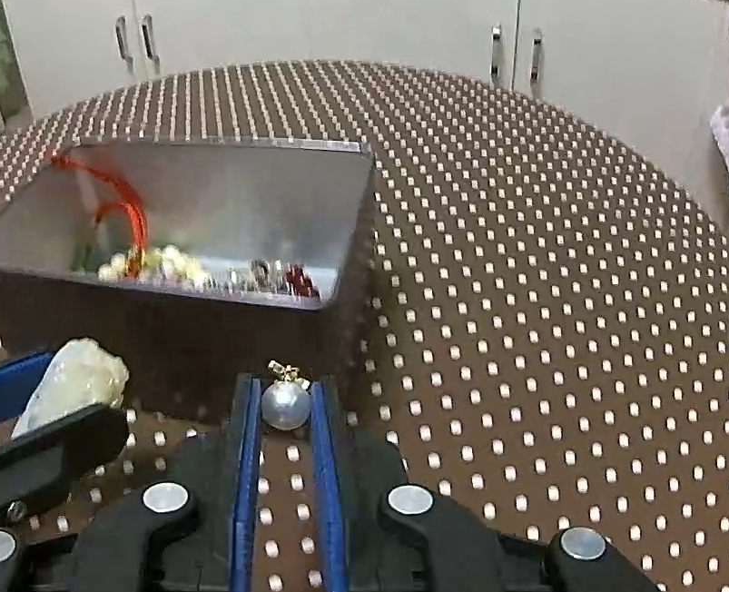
Distance of pixel [598, 70] from camera < 10 in? Reply YES or NO.
NO.
Distance of pixel [82, 384] from camera < 13 in? Reply YES or NO.
YES.
Distance of the brown polka-dot cloth located at [536, 298] from camera < 7 in? Reply YES or NO.
NO.
Distance of the box located at [183, 333] from camera < 4 in? Reply YES or NO.
NO.
Distance of the small pearl earring located at [285, 402] from camera < 3 in? Reply YES or NO.
NO.
Distance of pixel [645, 192] from camera < 30 in? Reply YES or NO.
YES.
Relative to the camera, is pixel [39, 103] nearer than pixel [32, 291]? Reply YES or NO.
NO.
Give me the depth of pixel [728, 28].
28.8 in.
